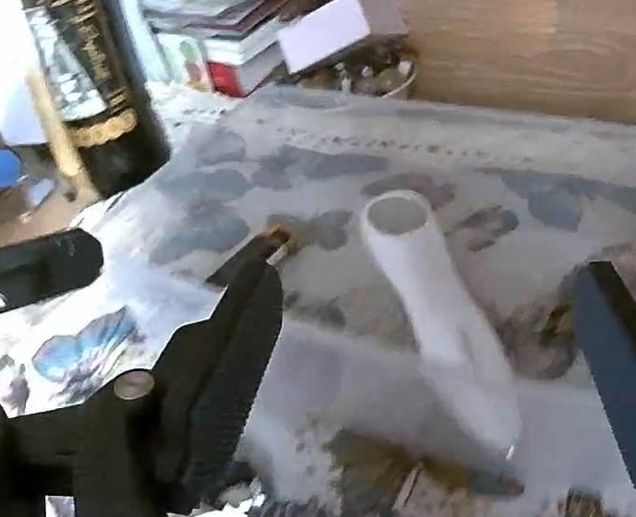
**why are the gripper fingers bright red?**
They aren't red, they're black

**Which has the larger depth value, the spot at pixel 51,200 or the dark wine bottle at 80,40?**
The spot at pixel 51,200

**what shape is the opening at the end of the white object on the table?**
Round, looks oval from this angle

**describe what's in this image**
A black gripper reaches over a table with a butterfly-patterned cover under clear plastic, where a white hollow object lies between its fingers, with a dark bottle and a stack of books or papers behind.

